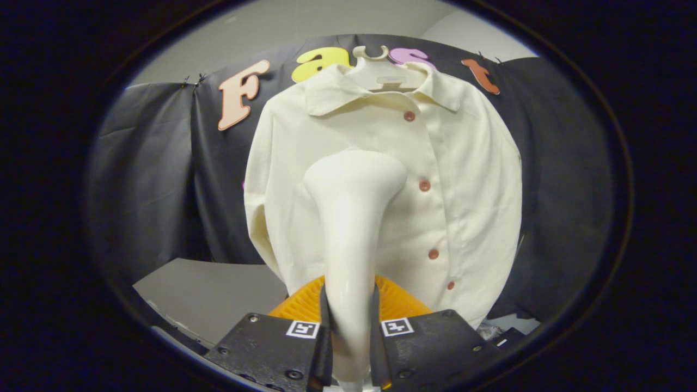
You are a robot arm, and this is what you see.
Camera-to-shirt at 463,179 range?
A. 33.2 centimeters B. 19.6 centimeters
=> B.
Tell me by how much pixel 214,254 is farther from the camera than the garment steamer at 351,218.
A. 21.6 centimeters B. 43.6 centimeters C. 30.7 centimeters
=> B.
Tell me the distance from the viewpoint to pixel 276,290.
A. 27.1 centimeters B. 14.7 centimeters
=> A.
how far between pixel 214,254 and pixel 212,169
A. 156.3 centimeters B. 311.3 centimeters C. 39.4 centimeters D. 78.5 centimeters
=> C.
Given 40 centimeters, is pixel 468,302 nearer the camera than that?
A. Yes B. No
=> A.
